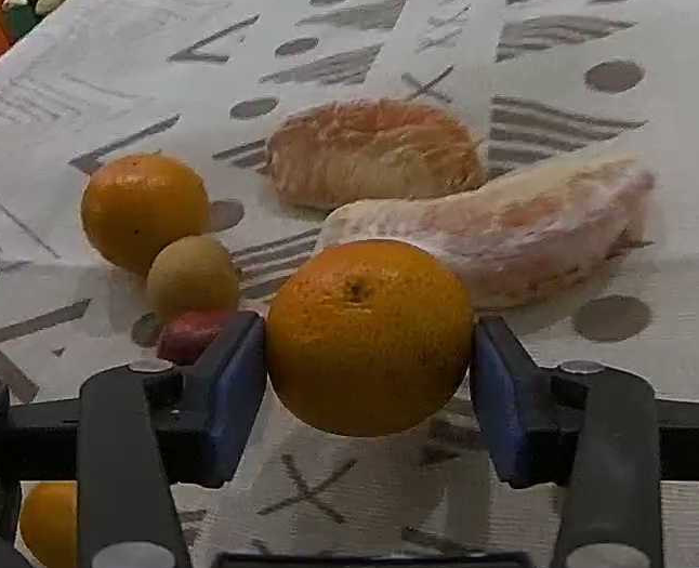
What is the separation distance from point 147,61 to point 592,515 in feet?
1.09

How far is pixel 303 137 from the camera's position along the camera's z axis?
245mm

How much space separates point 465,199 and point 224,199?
9.0 centimetres

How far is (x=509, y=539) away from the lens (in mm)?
154

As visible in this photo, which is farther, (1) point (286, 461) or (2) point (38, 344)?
(2) point (38, 344)

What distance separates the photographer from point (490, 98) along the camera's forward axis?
0.809 feet

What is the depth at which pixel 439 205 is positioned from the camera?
0.680 ft

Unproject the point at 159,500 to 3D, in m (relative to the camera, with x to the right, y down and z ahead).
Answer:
(-0.017, 0.020, 0.071)

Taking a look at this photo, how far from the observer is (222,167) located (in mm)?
269

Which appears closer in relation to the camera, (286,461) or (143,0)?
(286,461)

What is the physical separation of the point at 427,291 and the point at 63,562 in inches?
3.71

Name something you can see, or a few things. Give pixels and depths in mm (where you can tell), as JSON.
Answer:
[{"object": "small red fruit", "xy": [194, 332]}, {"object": "small yellow fruit", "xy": [194, 277], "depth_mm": 210}]

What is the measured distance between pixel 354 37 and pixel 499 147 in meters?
0.10

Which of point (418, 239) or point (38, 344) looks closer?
point (418, 239)

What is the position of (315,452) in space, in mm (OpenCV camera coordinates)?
(-8, 39, 184)

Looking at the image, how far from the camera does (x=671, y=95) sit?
22.6 cm

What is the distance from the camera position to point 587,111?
23.3 centimetres

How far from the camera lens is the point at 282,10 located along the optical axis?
1.133 ft
